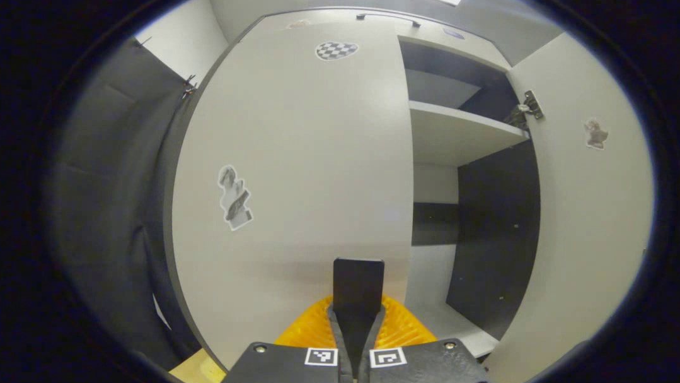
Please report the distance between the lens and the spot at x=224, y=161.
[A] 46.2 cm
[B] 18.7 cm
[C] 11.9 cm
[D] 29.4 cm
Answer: [B] 18.7 cm
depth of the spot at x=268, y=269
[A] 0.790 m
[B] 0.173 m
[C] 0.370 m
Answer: [B] 0.173 m
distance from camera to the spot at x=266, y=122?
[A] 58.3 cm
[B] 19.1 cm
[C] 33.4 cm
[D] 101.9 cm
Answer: [B] 19.1 cm
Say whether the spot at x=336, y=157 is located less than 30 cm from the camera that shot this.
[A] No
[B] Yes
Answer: [B] Yes
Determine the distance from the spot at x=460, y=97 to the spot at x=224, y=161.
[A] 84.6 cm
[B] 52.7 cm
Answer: [B] 52.7 cm
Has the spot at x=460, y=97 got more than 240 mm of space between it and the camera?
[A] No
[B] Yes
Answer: [B] Yes
